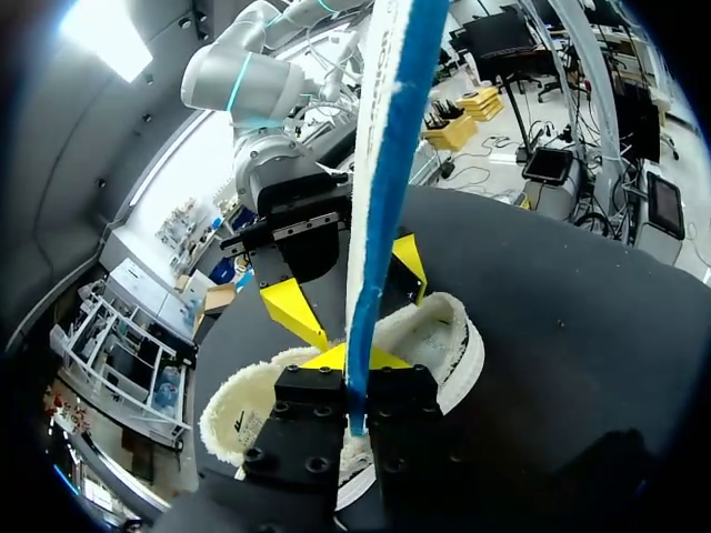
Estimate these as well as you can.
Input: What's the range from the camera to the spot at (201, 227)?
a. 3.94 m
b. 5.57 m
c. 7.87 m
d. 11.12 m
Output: a
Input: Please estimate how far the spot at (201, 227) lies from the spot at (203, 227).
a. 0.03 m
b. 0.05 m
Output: b
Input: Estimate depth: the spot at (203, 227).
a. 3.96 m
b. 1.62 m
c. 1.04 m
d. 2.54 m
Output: a
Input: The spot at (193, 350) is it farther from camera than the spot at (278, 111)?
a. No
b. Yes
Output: b
